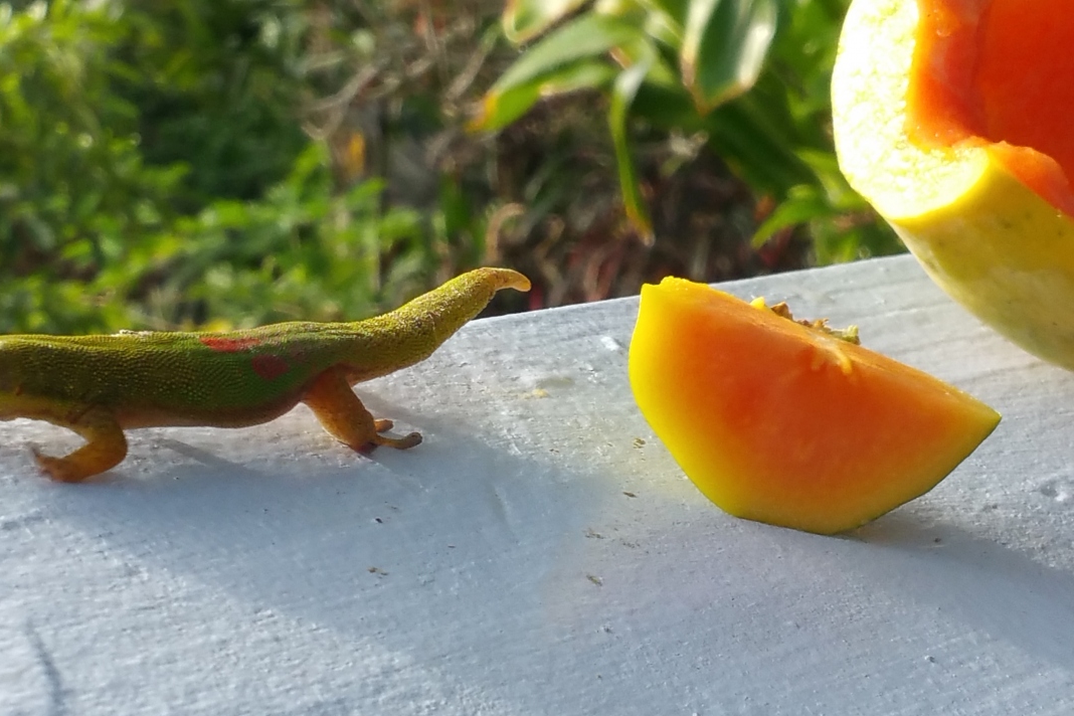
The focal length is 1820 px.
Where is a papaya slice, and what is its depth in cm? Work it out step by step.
Pixel: (791, 411)
Opposite edges: (632, 352), (950, 471)
Size in the image = sqrt((950 - 632)^2 + (471 - 352)^2) = 340 px
Real size: about 4.8 cm
Distance from the camera = focal length * real size / size in the image = 1820 * 4.8 / 340 = 25.7 cm
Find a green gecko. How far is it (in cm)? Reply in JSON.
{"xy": [181, 376], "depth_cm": 25.5}
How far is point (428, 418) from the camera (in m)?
0.277
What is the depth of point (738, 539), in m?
0.252
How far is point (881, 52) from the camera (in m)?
0.277
